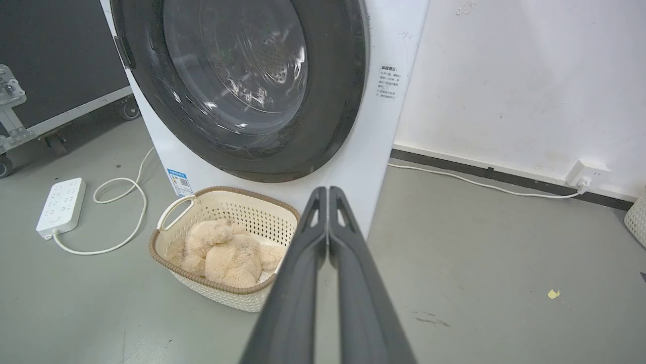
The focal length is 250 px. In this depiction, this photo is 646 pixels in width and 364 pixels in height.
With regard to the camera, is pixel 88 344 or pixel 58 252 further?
pixel 58 252

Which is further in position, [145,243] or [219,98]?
[145,243]

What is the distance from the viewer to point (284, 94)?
0.492m

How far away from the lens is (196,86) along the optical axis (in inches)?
20.70

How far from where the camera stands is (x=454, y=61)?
0.783 m

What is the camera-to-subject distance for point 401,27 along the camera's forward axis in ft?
1.068

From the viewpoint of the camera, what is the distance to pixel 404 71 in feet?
1.167

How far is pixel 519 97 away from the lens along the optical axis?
780 millimetres

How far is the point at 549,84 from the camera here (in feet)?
2.403

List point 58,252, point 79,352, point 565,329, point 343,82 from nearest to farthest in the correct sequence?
point 343,82 < point 79,352 < point 565,329 < point 58,252

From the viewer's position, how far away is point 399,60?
35.0 centimetres

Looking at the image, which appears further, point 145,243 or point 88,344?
point 145,243

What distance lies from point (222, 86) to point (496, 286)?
2.738ft

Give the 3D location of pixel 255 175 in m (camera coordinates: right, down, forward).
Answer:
(-0.139, -0.007, 0.530)

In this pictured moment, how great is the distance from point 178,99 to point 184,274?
0.350 metres

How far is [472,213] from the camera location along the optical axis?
83.6cm

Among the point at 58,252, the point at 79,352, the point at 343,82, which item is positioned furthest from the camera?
the point at 58,252

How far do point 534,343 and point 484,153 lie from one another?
0.629 meters

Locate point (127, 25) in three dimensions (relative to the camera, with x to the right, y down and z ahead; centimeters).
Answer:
(-35.5, -28.4, 44.1)

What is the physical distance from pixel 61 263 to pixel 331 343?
0.727 metres

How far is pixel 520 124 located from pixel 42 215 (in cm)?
155.7

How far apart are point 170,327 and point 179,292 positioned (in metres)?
0.079

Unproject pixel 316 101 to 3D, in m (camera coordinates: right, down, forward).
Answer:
(-0.008, -0.123, 0.393)
